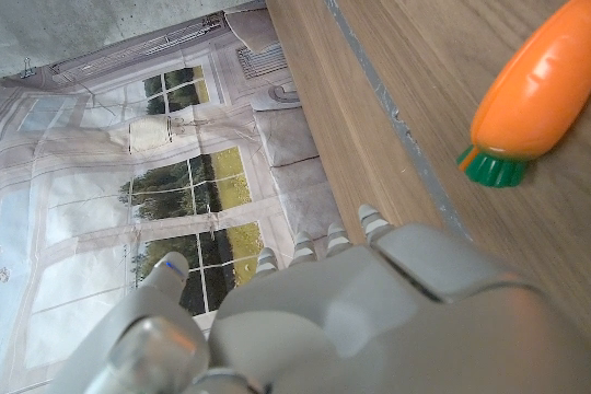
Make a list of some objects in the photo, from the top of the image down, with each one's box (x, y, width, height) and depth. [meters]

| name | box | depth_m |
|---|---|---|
| printed window backdrop | [143, 66, 66, 49] | 0.732 |
| printed window backdrop | [119, 147, 133, 74] | 0.559 |
| printed window backdrop | [131, 223, 133, 92] | 0.464 |

